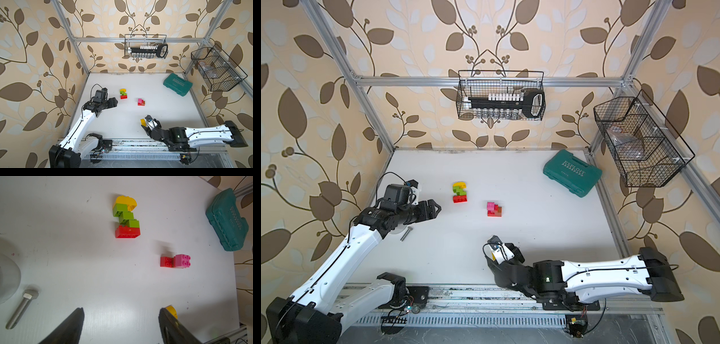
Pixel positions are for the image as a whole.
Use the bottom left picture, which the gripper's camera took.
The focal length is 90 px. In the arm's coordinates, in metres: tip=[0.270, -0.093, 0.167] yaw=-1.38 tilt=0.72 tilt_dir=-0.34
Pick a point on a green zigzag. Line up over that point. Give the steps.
Green zigzag: at (127, 218)
Spot straight below the gripper: (96, 289)
Gap right in the image: about 0.070 m
Gap up in the image: about 0.176 m
Image right, in the arm's axes = (cos(yaw), sin(yaw)) = (cos(-1.38), sin(-1.38)) = (0.190, -0.982)
Image up, in the arm's axes = (-sin(yaw), cos(yaw)) = (0.982, 0.190)
Move = gap right * image right + gap up * image up = 0.070 * (0.190, -0.982) + 0.176 * (0.982, 0.190) = (0.186, -0.035) m
Goal = tip + move = (0.270, -0.093) + (0.186, -0.035) = (0.456, -0.128) m
Length of the move = sqrt(0.186^2 + (-0.035)^2) = 0.189 m
Lined up before moving (within 0.02 m)? 0.189 >= 0.02, so no
